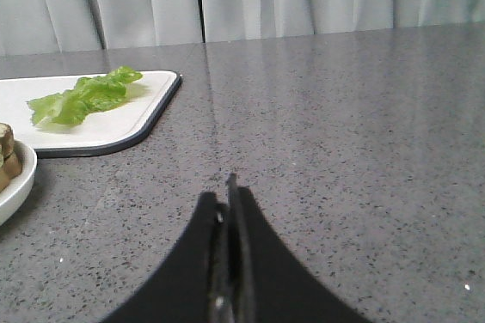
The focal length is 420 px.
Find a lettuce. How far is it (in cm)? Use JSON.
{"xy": [103, 93], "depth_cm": 49.3}
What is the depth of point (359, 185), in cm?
30.5
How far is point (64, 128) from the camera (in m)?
0.44
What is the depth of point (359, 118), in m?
0.41
